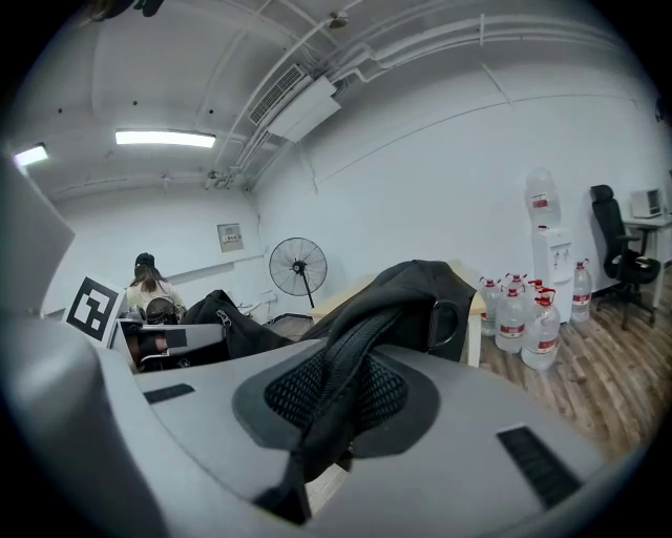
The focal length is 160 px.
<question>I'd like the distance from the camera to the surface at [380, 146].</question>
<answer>about 157.6 cm</answer>
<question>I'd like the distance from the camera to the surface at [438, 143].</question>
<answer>about 122.1 cm</answer>
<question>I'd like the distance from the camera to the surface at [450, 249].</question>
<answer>about 140.5 cm</answer>
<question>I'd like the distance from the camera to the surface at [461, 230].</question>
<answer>about 130.8 cm</answer>
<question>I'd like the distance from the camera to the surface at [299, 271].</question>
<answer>about 212.7 cm</answer>
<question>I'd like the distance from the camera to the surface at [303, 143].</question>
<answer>about 220.0 cm</answer>
